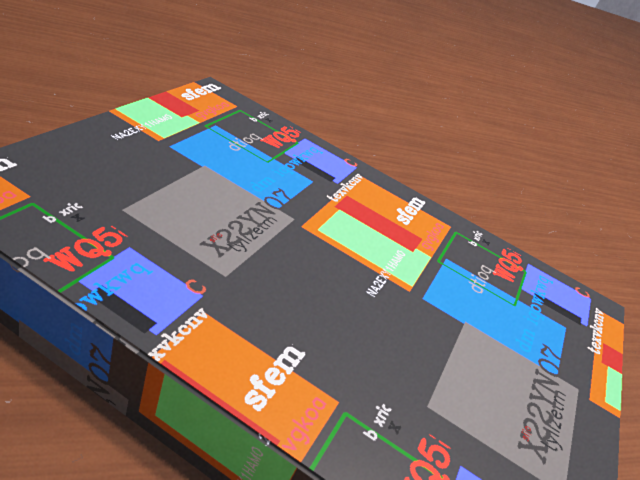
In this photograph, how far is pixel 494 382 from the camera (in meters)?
0.159

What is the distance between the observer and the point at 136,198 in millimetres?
171

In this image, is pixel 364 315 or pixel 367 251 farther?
pixel 367 251

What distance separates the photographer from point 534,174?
0.353m

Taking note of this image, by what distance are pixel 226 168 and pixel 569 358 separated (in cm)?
13.2

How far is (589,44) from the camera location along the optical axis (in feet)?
2.480

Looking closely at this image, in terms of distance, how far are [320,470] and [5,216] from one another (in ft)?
0.346

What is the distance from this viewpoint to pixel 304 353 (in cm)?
14.5

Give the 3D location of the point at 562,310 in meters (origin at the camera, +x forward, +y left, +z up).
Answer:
(0.197, -0.086, -0.025)

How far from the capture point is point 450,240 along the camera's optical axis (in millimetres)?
209

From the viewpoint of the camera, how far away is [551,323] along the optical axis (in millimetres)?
189

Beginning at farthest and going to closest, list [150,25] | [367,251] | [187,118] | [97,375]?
1. [150,25]
2. [187,118]
3. [367,251]
4. [97,375]

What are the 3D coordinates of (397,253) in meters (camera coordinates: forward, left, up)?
(0.192, -0.027, -0.005)

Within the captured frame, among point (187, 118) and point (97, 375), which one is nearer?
point (97, 375)

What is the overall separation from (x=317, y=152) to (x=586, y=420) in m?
0.137

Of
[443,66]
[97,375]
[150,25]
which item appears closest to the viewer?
[97,375]

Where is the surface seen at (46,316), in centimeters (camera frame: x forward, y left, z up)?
(14.1, 7.0, -2.0)

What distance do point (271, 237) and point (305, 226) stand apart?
0.050ft

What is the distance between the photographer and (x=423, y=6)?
0.618 m

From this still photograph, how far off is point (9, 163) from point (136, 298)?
0.064 meters

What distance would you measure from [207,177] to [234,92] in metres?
0.072

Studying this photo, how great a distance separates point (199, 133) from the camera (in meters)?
0.212

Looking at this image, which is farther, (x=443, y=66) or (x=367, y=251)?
(x=443, y=66)
